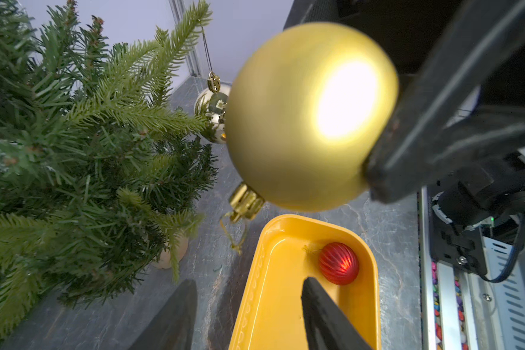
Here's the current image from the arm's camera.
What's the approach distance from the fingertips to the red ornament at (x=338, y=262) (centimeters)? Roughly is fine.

~15 centimeters

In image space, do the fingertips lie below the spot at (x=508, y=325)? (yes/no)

No

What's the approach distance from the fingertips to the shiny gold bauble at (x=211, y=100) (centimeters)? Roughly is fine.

~15 centimeters

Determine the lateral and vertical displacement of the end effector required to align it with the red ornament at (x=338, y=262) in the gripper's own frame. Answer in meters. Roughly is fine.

0.14 meters right / 0.15 meters down

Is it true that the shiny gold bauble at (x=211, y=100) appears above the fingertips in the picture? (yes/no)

Yes

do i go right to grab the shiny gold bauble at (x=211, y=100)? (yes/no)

No

